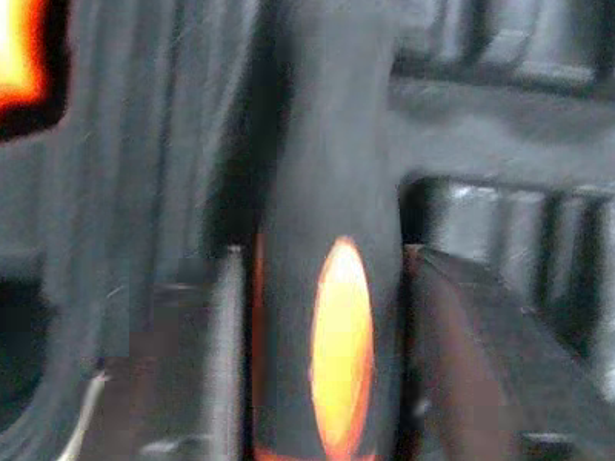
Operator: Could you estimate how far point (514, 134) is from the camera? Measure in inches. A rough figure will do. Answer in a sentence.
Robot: From the viewpoint of this photo, point (514, 134) is 4 in away.
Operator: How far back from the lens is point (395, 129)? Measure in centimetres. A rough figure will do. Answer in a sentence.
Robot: The distance between the lens and point (395, 129) is 9 cm.
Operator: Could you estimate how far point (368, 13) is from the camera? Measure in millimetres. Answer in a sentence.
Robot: The distance between the lens and point (368, 13) is 100 mm.
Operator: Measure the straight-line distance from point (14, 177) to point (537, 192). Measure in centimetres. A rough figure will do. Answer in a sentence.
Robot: The direct distance between point (14, 177) and point (537, 192) works out to 8 cm.
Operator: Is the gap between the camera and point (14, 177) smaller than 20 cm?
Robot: Yes
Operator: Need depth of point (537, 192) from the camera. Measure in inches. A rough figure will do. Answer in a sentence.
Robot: The distance between the lens and point (537, 192) is 4 in.
